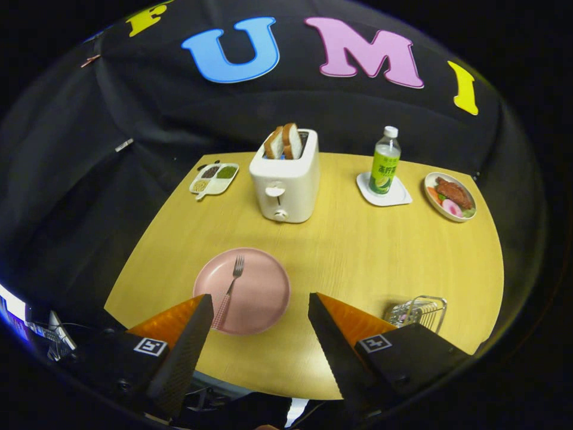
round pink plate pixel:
(258,298)
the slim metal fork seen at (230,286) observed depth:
353 millimetres
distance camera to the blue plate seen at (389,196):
not in frame
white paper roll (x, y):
no white paper roll visible
